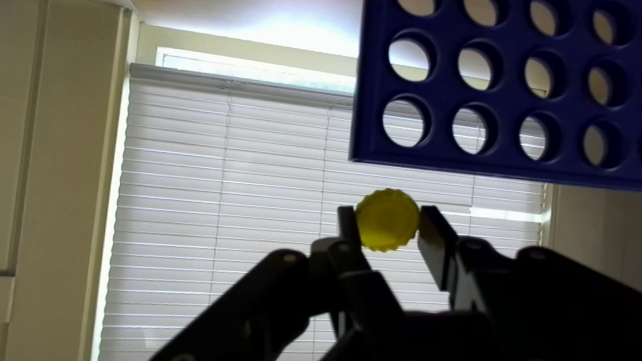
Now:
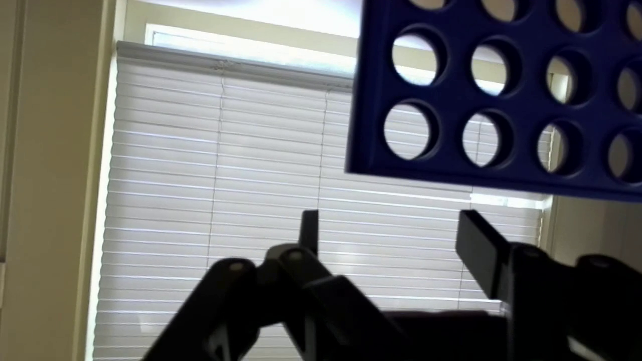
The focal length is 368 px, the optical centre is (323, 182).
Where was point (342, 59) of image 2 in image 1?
[342, 79]
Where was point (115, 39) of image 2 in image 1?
[128, 61]
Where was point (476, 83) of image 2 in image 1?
[463, 80]
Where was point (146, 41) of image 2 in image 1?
[157, 63]
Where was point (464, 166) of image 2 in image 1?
[454, 153]
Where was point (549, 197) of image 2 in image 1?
[548, 210]
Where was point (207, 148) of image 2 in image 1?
[213, 164]
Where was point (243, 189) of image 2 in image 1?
[248, 204]
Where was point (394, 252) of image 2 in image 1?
[397, 266]
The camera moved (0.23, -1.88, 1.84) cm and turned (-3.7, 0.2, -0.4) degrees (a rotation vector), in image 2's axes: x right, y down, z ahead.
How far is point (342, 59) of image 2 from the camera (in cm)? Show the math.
In image 1: (342, 79)
Lens distortion: small
With the camera's turn undone = (342, 79) rotated by (3.7, -0.2, 0.4) degrees = (342, 53)
Disparity in y = 53 - 59 = -6 px, too small to triangulate
Estimated depth ≈ 72.6 cm
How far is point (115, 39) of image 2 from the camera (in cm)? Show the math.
In image 1: (128, 61)
Lens distortion: small
With the camera's turn undone = (128, 61) rotated by (3.7, -0.2, 0.4) degrees = (123, 32)
Disparity in x = 123 - 115 = 8 px, too small to triangulate
Estimated depth ≈ 62.8 cm
